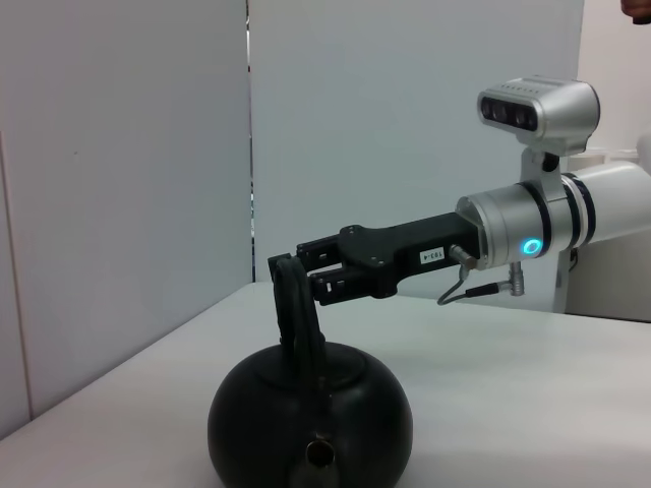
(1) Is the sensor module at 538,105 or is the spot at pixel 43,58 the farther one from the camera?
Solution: Farther: the spot at pixel 43,58
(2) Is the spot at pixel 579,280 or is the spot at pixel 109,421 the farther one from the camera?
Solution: Farther: the spot at pixel 579,280
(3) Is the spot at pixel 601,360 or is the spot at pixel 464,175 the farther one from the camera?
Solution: Farther: the spot at pixel 464,175
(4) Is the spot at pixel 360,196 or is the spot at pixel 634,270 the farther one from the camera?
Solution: Farther: the spot at pixel 634,270
